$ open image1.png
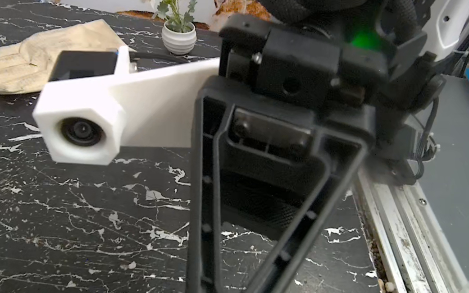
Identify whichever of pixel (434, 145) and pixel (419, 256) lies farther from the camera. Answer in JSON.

{"value": "pixel (434, 145)"}

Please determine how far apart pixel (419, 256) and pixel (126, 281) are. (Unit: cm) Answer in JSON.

{"value_cm": 32.5}

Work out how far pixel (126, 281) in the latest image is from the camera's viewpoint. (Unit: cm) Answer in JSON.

{"value_cm": 27.3}

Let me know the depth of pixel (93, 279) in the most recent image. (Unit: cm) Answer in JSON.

{"value_cm": 26.9}

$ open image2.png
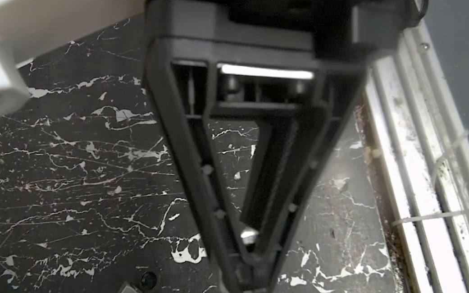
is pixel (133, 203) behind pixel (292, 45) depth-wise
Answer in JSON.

{"value": true}

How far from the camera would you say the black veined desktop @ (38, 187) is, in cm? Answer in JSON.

{"value_cm": 30.7}

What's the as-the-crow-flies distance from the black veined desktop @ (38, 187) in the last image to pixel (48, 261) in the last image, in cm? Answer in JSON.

{"value_cm": 7.2}

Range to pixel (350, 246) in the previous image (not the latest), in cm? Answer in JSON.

{"value_cm": 34.3}

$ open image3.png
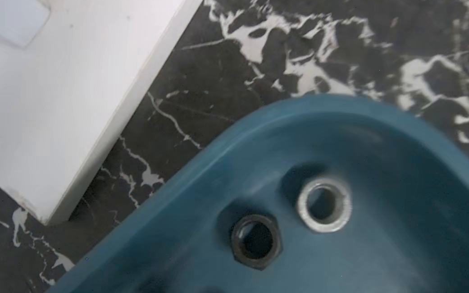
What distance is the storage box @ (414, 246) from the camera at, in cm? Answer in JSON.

{"value_cm": 14.2}

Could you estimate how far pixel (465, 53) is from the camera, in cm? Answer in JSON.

{"value_cm": 15.1}

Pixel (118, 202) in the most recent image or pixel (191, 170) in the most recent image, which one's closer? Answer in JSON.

{"value": "pixel (191, 170) in the most recent image"}

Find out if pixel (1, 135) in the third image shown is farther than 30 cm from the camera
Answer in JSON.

{"value": false}

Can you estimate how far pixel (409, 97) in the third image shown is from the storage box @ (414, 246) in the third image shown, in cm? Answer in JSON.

{"value_cm": 6.7}

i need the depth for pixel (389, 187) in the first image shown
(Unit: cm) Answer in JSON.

{"value_cm": 41.9}

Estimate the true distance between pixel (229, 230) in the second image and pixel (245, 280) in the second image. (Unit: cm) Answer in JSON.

{"value_cm": 2.1}

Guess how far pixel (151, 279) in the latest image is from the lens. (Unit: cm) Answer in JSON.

{"value_cm": 15.5}

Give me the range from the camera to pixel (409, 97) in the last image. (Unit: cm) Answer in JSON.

{"value_cm": 15.2}

